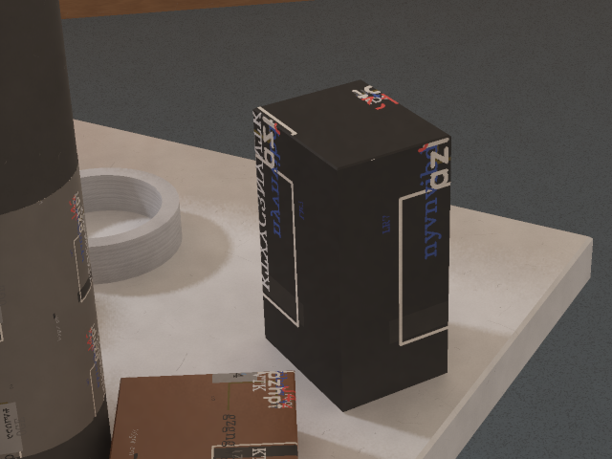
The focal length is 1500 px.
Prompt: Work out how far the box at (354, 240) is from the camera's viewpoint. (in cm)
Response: 67.4 cm

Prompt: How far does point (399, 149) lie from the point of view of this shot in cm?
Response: 66.7 cm

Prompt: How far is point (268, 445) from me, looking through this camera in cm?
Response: 64.0 cm

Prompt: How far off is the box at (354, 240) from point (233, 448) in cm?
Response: 10.9 cm

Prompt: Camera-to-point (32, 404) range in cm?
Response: 62.0 cm

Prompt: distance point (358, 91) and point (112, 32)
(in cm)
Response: 290.5 cm

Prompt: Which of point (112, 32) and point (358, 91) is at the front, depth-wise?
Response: point (358, 91)

